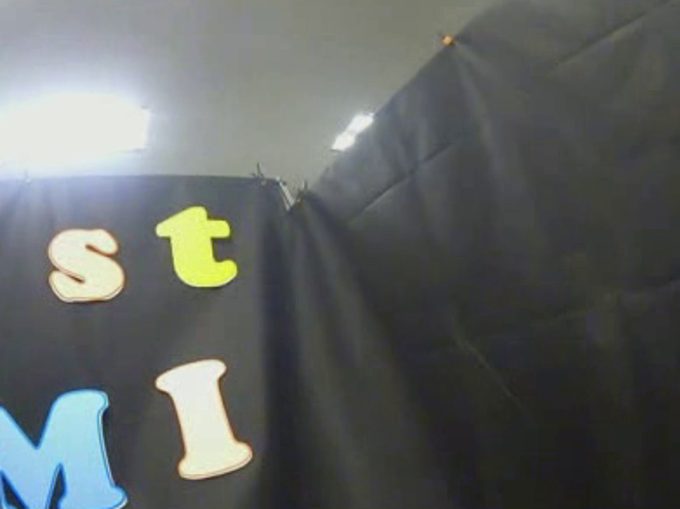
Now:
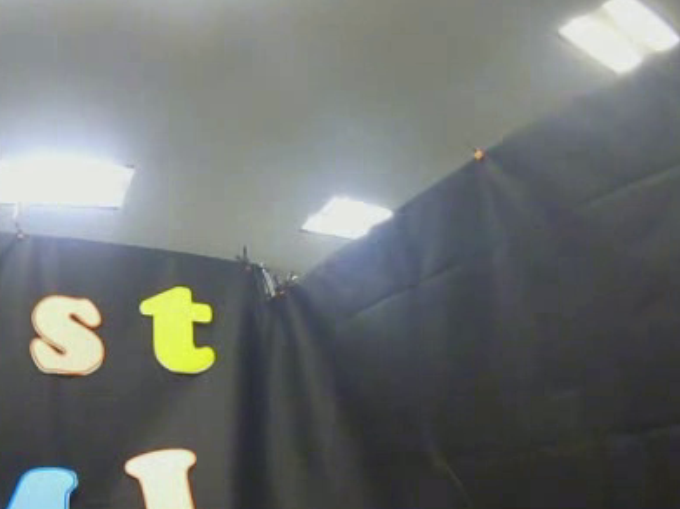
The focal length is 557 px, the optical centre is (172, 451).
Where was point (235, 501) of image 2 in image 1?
[269, 404]
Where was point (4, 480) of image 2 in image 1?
[36, 407]
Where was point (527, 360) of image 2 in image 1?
[530, 225]
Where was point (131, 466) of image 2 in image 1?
[161, 381]
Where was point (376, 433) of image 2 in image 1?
[398, 323]
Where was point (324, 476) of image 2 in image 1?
[354, 374]
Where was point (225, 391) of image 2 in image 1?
[250, 299]
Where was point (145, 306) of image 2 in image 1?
[161, 229]
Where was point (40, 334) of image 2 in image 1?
[58, 266]
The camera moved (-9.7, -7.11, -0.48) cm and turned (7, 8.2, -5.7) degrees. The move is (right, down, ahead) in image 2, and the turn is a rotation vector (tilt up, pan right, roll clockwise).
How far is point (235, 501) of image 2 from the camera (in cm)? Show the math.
Same point in image 1: (269, 404)
Lens distortion: too large to triangulate
Depth ≈ 120.9 cm
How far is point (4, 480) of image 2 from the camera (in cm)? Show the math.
Same point in image 1: (36, 407)
Lens distortion: too large to triangulate
Depth ≈ 110.2 cm
